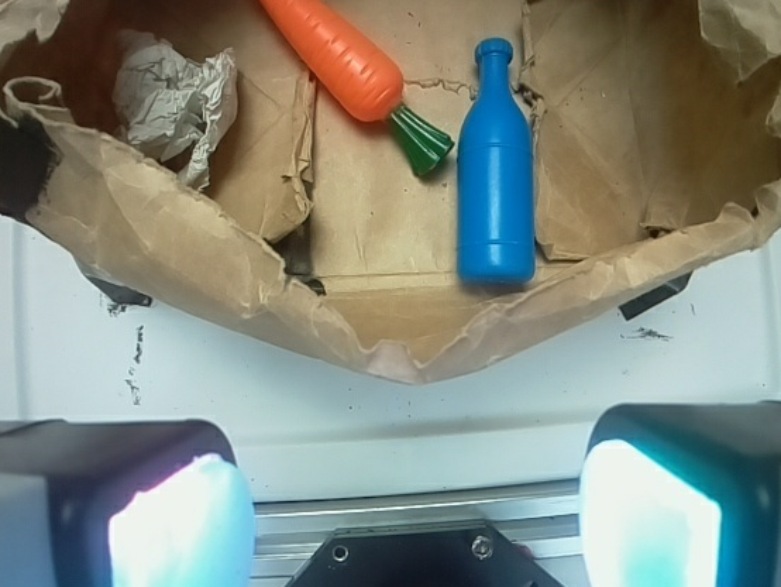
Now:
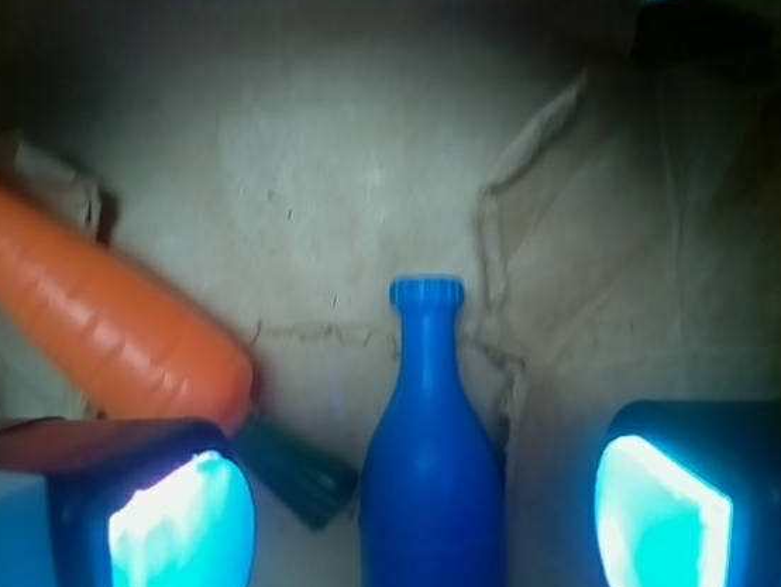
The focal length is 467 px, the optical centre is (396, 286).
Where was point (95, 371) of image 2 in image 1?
[332, 67]
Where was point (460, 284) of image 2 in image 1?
[511, 47]
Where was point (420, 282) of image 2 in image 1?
[492, 40]
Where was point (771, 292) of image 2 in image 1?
[674, 65]
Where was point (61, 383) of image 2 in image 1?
[291, 99]
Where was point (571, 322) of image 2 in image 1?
[568, 83]
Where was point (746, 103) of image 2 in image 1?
out of view
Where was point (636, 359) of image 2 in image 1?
[604, 107]
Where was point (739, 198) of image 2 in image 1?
[654, 18]
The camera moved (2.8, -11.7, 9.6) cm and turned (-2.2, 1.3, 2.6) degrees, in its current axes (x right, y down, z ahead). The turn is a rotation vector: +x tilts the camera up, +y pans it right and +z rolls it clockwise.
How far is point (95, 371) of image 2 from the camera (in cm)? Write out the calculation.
Match in image 1: (332, 67)
Lens distortion: too large to triangulate
Depth ≈ 9.4 cm
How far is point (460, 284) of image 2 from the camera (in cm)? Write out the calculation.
Match in image 1: (511, 47)
Lens distortion: small
With the camera's turn undone = (511, 47) rotated by (2.2, -1.3, -2.6) degrees = (491, 20)
Parallax in y = 20 - 284 = -264 px
Pixels from centre = 20 - 286 = -266 px
Depth = (focal length × move down - pixels from centre × move ahead) / parallax = (467 × (-11.7) - (-266) × 9.6) / (-264) = (-5463.9 - (-2553.6)) / (-264) = -2910.3 / (-264) = 11.0 cm
